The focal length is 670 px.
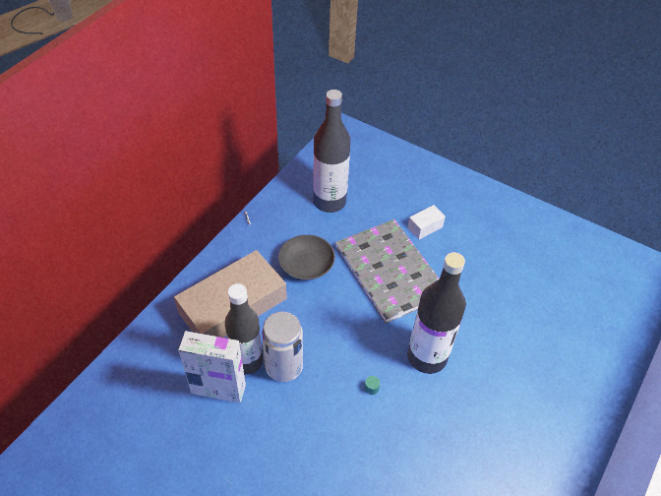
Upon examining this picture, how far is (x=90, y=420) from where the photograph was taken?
46.69 inches

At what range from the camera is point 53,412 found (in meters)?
1.193

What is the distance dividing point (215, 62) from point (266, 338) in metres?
0.710

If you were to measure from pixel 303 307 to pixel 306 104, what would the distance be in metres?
1.543

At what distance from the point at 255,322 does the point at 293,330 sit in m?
0.067

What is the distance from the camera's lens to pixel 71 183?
4.248ft

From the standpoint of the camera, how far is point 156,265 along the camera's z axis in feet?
5.586

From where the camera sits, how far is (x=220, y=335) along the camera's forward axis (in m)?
1.288

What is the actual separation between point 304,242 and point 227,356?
1.334 feet

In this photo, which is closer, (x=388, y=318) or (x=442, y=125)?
(x=388, y=318)

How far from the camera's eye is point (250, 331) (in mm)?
1147

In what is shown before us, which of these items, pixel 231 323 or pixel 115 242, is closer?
pixel 231 323

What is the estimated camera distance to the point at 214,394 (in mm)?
1207

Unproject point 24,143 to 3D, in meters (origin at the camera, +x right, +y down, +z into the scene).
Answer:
(-0.536, -0.184, 1.147)

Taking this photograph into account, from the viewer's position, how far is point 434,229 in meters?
1.475

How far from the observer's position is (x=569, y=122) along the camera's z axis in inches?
105.95

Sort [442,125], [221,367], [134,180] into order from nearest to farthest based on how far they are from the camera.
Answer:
[221,367], [134,180], [442,125]

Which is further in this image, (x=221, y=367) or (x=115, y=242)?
(x=115, y=242)

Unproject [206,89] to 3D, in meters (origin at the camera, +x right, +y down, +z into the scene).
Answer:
(-0.288, -0.368, 1.542)

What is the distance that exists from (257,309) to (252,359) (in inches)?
4.96

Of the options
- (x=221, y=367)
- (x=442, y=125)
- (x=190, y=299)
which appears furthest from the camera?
(x=442, y=125)

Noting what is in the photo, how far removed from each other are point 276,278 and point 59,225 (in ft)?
1.478

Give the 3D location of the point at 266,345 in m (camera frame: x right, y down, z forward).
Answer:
(-0.112, 0.170, 1.162)
